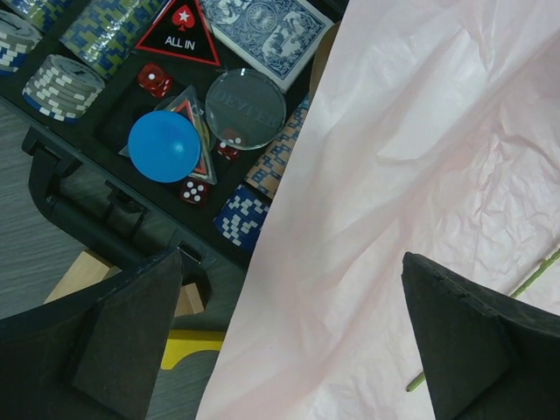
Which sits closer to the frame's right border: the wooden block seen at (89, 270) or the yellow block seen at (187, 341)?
the yellow block
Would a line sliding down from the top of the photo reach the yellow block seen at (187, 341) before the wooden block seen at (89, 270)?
no
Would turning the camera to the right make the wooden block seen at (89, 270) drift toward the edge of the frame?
yes
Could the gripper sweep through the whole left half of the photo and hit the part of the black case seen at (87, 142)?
yes
